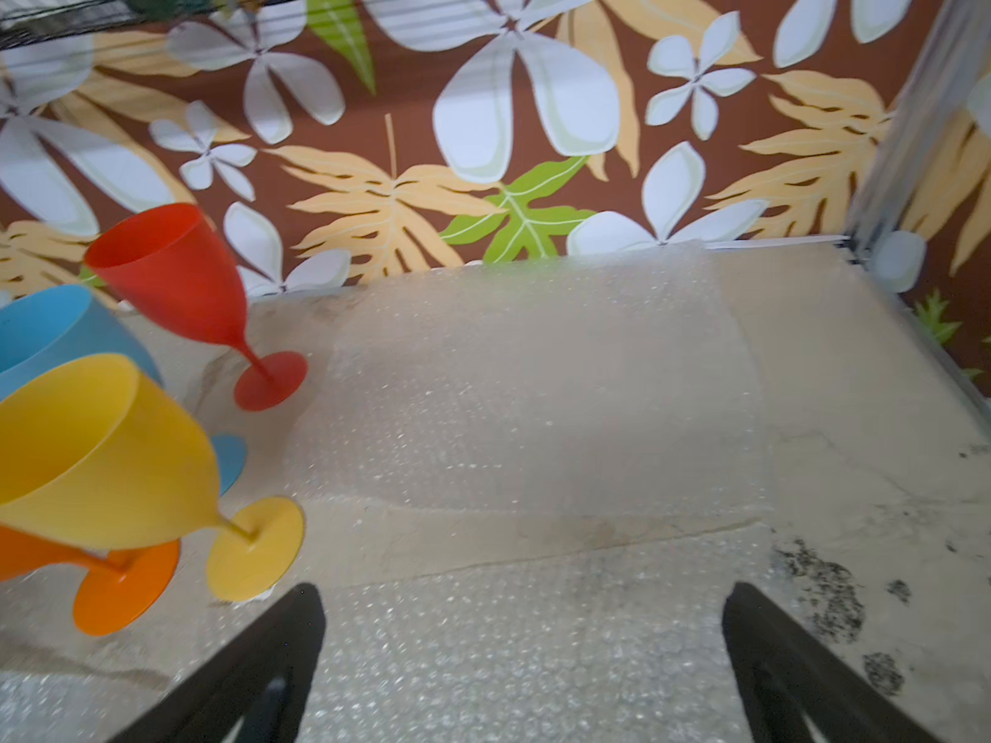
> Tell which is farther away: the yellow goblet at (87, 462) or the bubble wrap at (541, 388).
the bubble wrap
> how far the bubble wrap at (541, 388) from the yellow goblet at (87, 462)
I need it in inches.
11.5 inches
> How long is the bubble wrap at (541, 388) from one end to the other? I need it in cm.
42.5 centimetres
